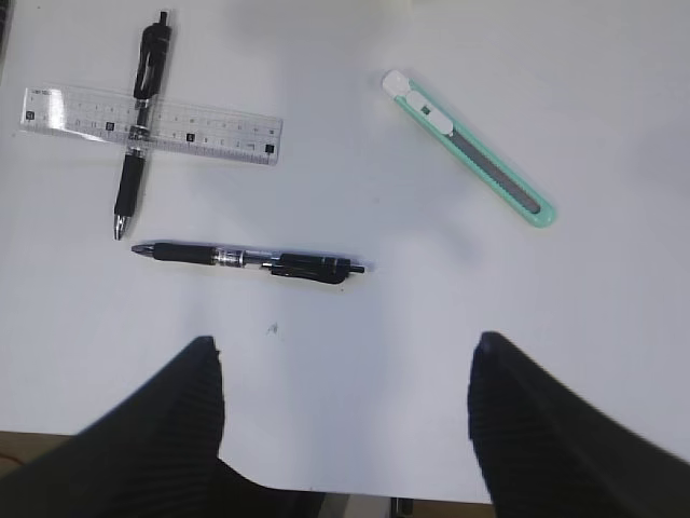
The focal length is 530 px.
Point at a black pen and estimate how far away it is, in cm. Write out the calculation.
Pixel: (321, 269)
Edges: (134, 247), (353, 272)
Size in pixels = sqrt((353 - 134)^2 + (272 - 247)^2) = 220 px
True size: about 14.0 cm
Distance from the camera = focal length * true size / size in pixels = 530 * 14.0 / 220 = 33.7 cm
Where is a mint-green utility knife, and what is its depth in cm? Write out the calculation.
Pixel: (413, 99)
Edges: (386, 74), (550, 223)
Size in pixels = sqrt((550 - 386)^2 + (223 - 74)^2) = 222 px
True size: about 12.8 cm
Distance from the camera = focal length * true size / size in pixels = 530 * 12.8 / 222 = 30.6 cm
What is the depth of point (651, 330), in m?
0.302
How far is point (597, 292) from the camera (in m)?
0.306
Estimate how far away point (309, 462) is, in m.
0.325
